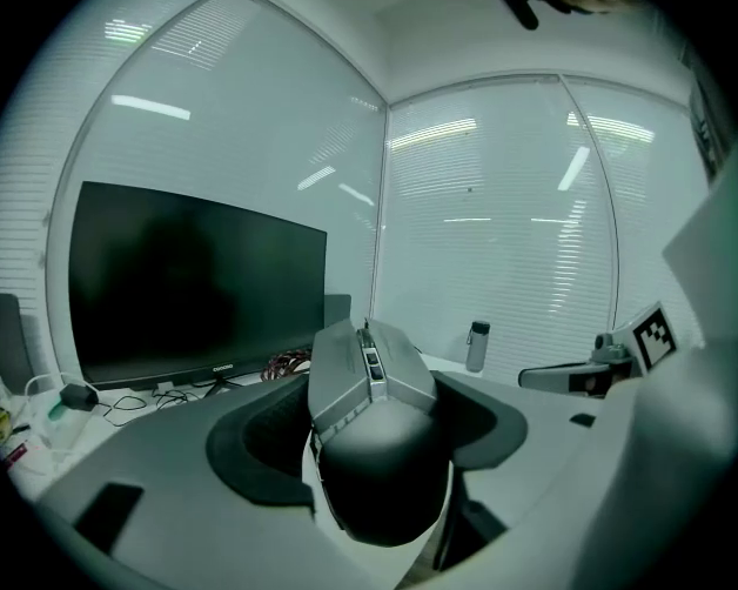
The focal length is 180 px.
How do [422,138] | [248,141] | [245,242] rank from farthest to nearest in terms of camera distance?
[422,138]
[248,141]
[245,242]

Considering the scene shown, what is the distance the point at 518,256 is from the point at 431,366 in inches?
23.14

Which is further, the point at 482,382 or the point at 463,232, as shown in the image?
the point at 463,232

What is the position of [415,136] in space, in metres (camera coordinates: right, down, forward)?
(0.277, -0.947, 0.827)

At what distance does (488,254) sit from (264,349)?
0.89 meters

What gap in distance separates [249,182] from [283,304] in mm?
404

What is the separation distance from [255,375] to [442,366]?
693 mm

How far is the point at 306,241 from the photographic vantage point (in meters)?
0.48

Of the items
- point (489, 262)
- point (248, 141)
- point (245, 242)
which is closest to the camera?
point (245, 242)

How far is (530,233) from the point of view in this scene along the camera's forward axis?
22.04 inches

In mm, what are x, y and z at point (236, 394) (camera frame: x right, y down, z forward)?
(-63, 48, 67)

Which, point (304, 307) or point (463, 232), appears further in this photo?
point (463, 232)

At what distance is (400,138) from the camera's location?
0.89 metres

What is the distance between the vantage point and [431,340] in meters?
0.85

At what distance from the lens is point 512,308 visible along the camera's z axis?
0.62 m

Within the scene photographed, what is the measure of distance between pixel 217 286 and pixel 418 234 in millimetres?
856

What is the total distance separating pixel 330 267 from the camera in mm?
757

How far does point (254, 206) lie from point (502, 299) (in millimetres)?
992

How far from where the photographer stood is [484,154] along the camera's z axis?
626mm

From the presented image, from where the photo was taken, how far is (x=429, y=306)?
851mm

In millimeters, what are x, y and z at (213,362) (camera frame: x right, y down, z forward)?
(-333, 147, 297)

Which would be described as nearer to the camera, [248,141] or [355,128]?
[248,141]

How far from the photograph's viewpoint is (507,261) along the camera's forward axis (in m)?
0.63
